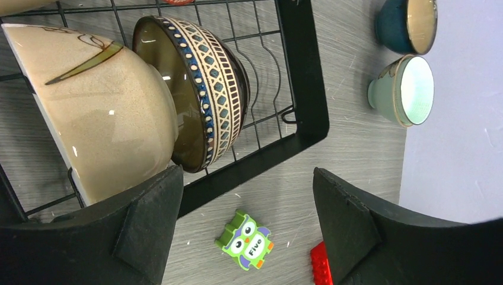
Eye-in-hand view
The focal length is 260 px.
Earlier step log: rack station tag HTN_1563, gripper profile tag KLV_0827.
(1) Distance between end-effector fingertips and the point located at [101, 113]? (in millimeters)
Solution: 80
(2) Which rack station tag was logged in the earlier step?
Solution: HTN_1563
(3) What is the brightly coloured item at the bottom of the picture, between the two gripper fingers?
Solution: A cartoon owl figure
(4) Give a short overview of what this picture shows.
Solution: A black wire dish rack holds bowls standing on their sides, including a pale one and a dark one with a patterned band. Two small cups or bowls, a colourful owl figure and part of a red object are on the grey wood-grain surface beside it. Dark gripper fingers reach in from the bottom edge.
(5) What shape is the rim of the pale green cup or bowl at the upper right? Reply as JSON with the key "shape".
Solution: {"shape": "round"}
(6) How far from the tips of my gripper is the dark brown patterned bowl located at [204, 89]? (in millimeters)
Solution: 54
